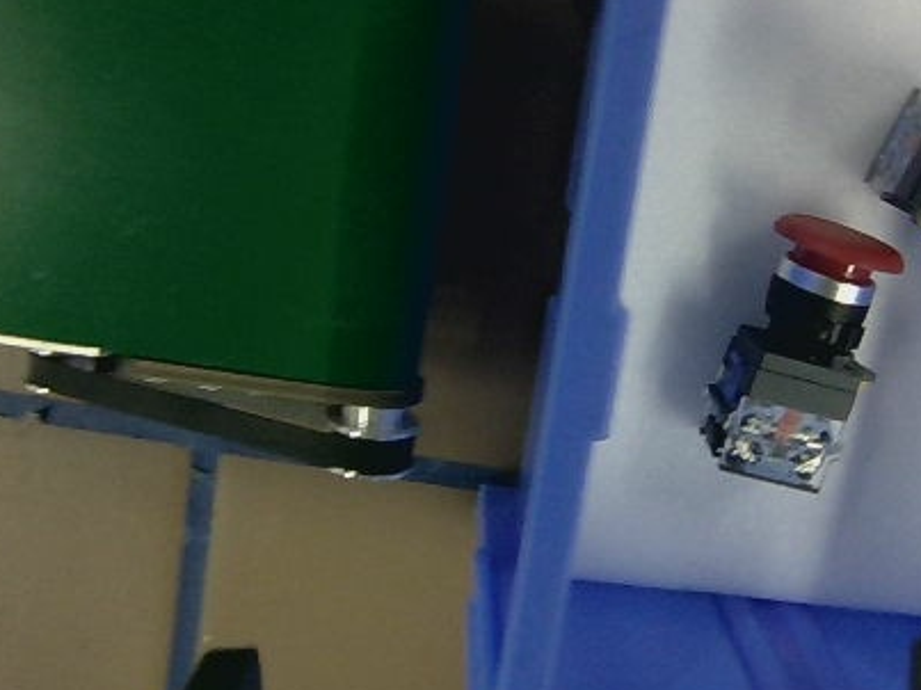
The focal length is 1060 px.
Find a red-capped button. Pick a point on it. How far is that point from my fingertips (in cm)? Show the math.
Where the fingertips would meet: at (578, 666), depth ≈ 16.0 cm
Red-capped button: at (833, 250), depth ≈ 28.9 cm
Ahead = object depth - fingertip depth = 28.9 - 16.0 = 12.9 cm
Right of the fingertips ≈ 7.9 cm
Down from the fingertips ≈ -6.7 cm
Distance = √(ahead² + right² + down²) = √(12.9² + 7.9² + (-6.7)²) = 16.5 cm
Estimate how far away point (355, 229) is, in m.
0.287
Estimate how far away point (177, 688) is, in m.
0.399
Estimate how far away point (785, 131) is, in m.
0.323
